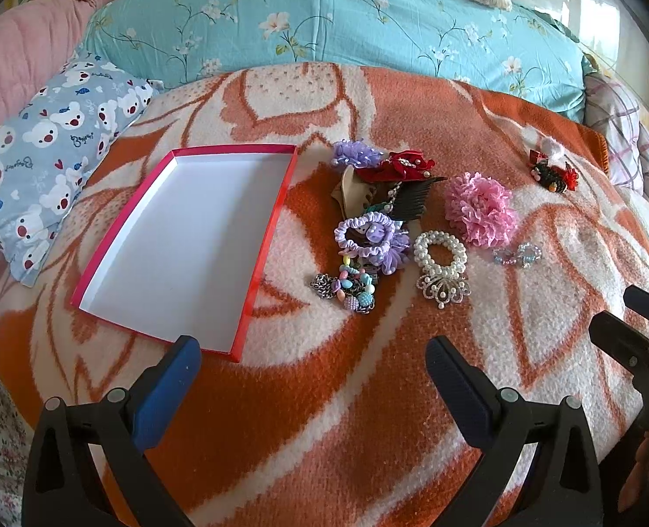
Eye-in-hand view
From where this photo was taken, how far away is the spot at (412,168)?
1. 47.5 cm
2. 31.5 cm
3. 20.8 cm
2
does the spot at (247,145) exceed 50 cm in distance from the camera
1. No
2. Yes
1
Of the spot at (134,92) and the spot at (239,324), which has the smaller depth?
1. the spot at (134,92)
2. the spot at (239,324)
2
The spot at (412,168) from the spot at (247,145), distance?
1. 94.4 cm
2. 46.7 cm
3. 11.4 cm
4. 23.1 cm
4
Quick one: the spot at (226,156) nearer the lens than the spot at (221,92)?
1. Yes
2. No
1
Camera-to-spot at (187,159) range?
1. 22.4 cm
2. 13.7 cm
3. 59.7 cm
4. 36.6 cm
4
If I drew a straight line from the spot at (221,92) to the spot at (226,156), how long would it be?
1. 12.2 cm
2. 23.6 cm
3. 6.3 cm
2
